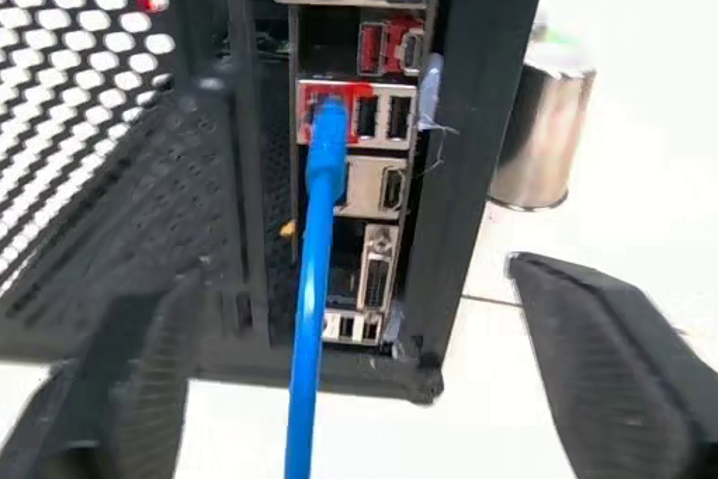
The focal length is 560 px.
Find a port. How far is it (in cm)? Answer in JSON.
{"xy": [399, 104], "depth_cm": 15.3}
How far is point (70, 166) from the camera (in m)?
0.18
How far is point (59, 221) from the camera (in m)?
0.19
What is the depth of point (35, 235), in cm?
19.5
